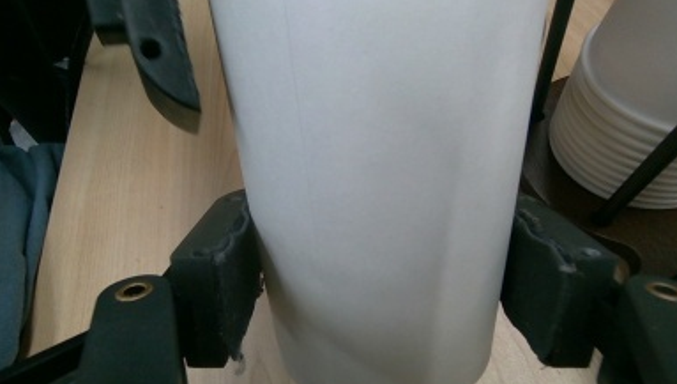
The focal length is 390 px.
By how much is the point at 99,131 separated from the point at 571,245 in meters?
0.304

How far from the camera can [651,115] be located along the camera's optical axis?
0.133 metres

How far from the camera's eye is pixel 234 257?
7.4cm

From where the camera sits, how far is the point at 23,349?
19.9 centimetres

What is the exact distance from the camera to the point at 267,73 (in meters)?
0.059

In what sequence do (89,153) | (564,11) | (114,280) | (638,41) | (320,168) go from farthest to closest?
1. (89,153)
2. (114,280)
3. (564,11)
4. (638,41)
5. (320,168)

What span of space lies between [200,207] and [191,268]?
0.549ft

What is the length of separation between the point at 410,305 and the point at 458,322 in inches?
0.49

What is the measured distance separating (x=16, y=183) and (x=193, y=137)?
129mm

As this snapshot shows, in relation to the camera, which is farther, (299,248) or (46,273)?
(46,273)

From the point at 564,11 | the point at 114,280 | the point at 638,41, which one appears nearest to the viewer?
the point at 638,41

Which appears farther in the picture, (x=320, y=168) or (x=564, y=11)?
(x=564, y=11)

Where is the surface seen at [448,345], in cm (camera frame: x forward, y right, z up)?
(7.8, 2.2, -3.1)

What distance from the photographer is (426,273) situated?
0.227ft

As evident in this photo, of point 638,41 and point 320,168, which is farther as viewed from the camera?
point 638,41

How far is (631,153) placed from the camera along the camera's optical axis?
146mm

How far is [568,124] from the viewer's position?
6.80 inches

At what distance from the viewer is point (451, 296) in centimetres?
7.3

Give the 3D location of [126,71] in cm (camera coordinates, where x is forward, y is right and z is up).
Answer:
(31.0, -17.1, 9.7)

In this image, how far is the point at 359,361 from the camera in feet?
0.256

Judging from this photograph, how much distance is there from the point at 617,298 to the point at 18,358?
0.258 m

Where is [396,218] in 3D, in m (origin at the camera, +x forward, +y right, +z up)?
(0.064, 0.010, -0.004)

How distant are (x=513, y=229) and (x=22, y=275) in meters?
0.250
